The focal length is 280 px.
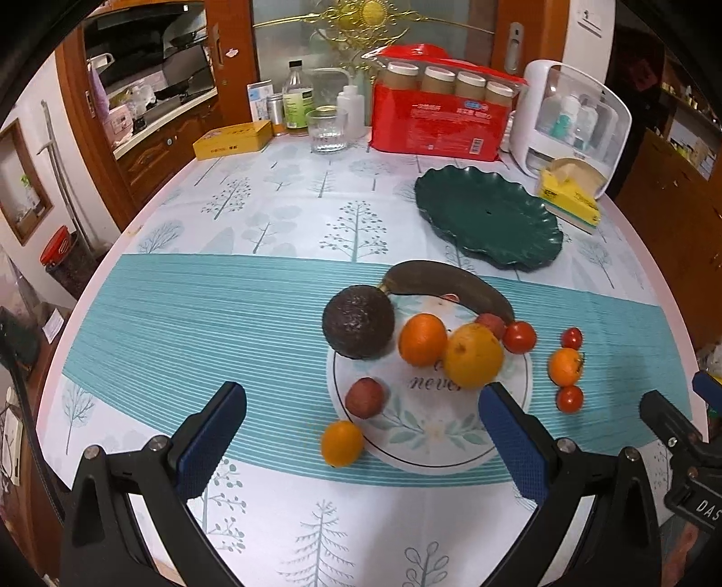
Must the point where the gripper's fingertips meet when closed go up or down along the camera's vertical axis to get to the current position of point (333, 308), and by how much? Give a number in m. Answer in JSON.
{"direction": "up", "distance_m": 0.033}

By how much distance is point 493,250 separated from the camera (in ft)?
1.08

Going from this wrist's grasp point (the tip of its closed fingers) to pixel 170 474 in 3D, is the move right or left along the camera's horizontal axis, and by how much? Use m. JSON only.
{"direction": "left", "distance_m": 0.054}

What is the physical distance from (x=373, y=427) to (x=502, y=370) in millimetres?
137

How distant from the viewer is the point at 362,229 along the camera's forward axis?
356mm

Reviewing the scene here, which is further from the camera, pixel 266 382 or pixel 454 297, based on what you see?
pixel 454 297

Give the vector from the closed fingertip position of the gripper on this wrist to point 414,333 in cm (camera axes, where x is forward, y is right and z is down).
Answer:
(9.3, 4.6, -1.2)

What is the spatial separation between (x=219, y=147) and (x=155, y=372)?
53.5cm

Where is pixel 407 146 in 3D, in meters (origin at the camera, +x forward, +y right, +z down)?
(0.488, 0.096, -0.321)

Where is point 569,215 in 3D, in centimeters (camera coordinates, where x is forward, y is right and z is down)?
(38.7, 39.0, -16.8)

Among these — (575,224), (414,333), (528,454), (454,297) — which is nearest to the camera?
(528,454)

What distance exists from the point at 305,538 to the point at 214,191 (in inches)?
20.80

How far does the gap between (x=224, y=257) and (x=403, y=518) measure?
0.35 m

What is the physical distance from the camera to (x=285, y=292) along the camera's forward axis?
0.965 ft

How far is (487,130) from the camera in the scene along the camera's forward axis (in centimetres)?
43.9

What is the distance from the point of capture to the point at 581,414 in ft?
0.68

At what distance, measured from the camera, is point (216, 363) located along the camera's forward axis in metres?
0.24

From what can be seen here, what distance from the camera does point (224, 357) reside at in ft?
0.81

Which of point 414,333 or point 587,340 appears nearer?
point 414,333

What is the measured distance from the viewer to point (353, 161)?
47.6 centimetres

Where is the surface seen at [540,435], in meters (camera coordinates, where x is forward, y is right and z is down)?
(0.068, 0.058, 0.041)

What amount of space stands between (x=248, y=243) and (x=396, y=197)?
0.748ft

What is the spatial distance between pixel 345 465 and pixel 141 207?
1.50 m

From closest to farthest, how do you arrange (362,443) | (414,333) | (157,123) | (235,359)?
(362,443) < (414,333) < (235,359) < (157,123)

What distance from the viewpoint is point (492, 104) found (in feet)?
1.26

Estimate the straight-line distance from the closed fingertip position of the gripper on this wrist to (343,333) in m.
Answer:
0.08

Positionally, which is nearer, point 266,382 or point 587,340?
point 266,382
